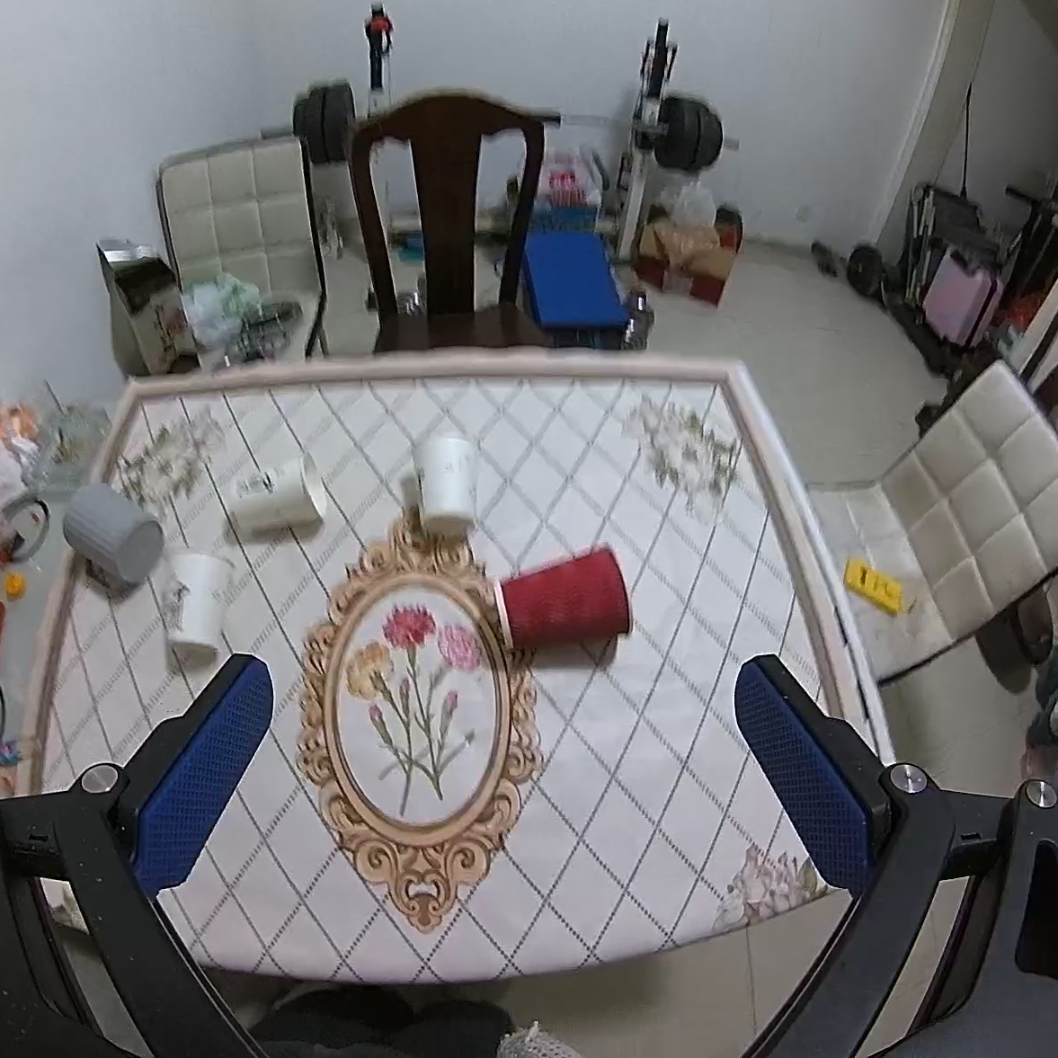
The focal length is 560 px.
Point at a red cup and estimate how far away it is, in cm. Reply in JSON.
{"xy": [575, 601], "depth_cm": 46.0}
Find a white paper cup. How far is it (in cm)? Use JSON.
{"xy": [290, 495], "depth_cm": 52.1}
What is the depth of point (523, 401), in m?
0.688
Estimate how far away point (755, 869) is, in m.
0.384
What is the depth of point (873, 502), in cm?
100.3
